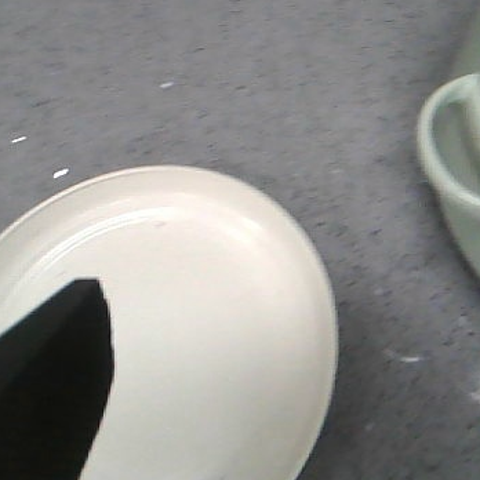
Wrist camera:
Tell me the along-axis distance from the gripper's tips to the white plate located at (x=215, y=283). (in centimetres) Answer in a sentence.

In the gripper's forward direction, the gap from the tips to the white plate located at (x=215, y=283) measures 21.6 centimetres.

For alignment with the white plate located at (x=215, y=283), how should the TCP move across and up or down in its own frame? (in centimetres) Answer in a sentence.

To center the white plate located at (x=215, y=283) on the tool axis, the gripper moves 5.4 centimetres to the left and 13.4 centimetres down.

